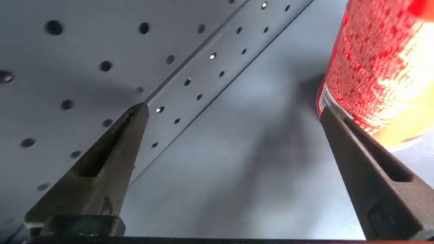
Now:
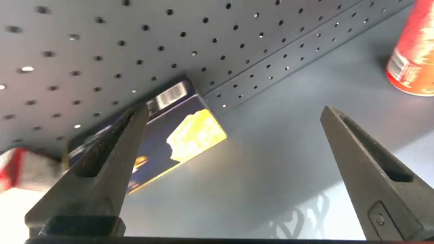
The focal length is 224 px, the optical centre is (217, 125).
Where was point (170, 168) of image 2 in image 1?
out of view
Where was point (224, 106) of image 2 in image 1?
hidden
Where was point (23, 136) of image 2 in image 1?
out of view
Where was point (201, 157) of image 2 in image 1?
out of view
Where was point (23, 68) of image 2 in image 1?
out of view
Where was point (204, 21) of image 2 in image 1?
out of view
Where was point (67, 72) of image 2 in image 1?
out of view
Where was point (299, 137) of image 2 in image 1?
out of view
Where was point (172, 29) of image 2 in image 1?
out of view
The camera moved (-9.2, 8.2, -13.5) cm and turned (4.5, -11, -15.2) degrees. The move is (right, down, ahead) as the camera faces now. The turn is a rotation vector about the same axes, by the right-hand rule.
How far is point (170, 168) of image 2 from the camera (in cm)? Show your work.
Match in image 1: out of view, so can't triangulate
Depth ≈ 29.9 cm
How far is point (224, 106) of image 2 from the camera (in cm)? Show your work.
Match in image 1: hidden, so can't triangulate
Depth ≈ 31.6 cm
